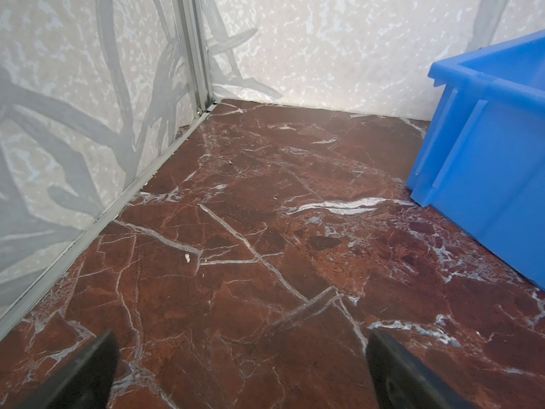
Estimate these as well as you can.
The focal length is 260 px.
(1) How far is the bin at (512,167) from where the picture was taken?
Solution: 176 mm, roughly.
(2) The bin at (512,167) - right of the hand or not?
Solution: Yes
(3) how much up/down does the arm need to go, in the end effector's frame, to face the bin at (512,167) straight on
Solution: About 28 mm up.
